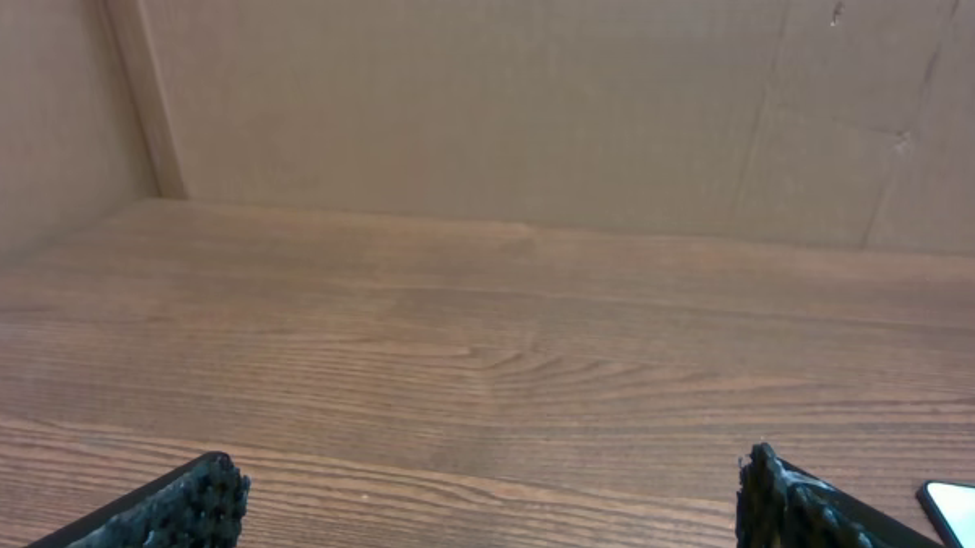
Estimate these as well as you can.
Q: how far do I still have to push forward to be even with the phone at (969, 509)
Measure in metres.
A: about 0.129m
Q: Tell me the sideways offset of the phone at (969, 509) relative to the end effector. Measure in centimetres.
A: right: 25.2cm
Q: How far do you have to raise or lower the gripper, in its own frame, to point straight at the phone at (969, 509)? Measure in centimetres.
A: down: 15.4cm
